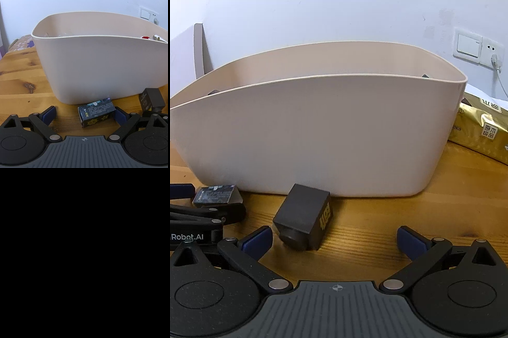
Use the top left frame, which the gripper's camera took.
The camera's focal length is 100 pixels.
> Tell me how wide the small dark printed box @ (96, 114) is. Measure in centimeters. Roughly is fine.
3
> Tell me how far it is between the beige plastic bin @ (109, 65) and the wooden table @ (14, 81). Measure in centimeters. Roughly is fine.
22
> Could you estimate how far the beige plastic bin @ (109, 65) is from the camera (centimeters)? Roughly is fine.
10
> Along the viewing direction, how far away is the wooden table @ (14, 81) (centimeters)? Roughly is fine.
20
